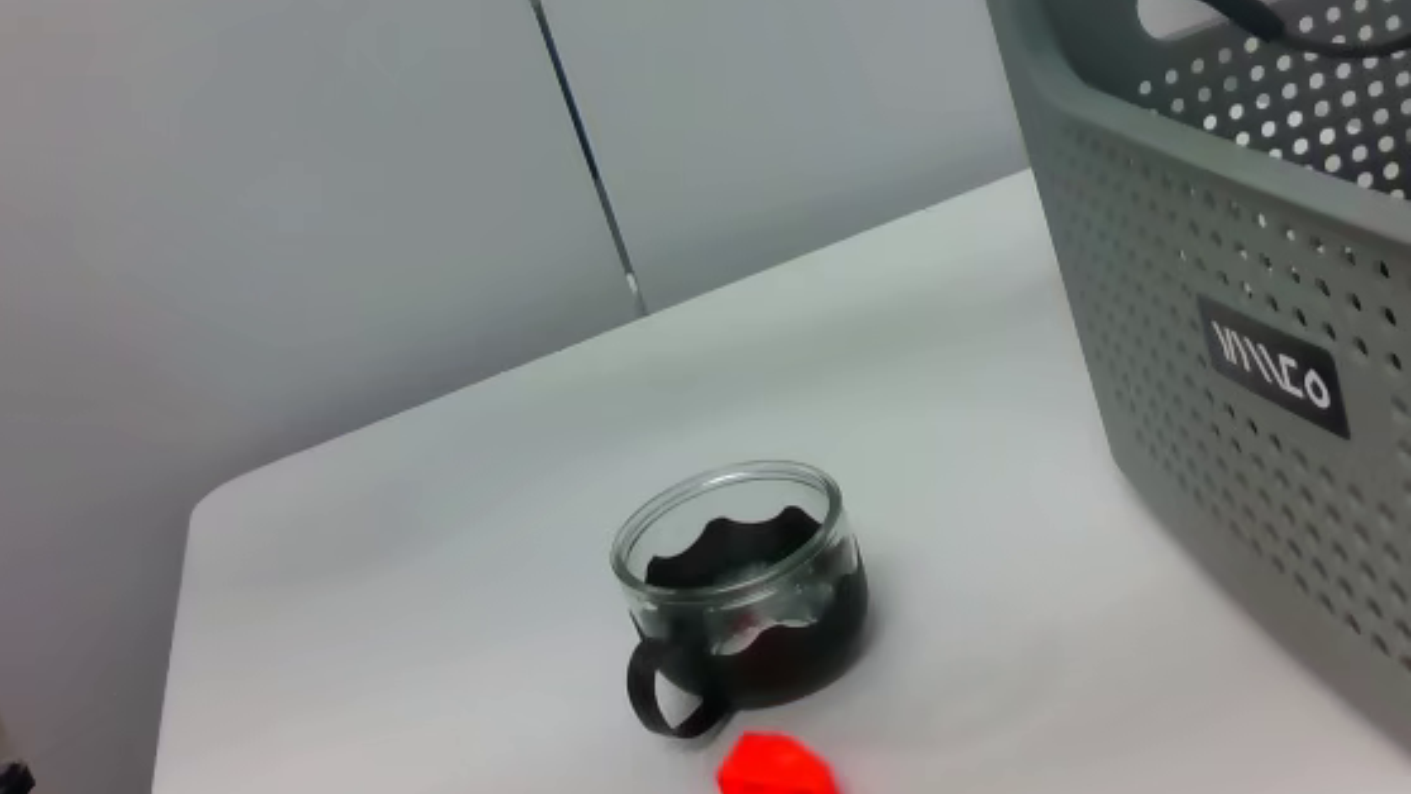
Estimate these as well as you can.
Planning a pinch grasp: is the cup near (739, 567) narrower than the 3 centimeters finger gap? No
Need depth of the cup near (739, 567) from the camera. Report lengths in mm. 499 millimeters
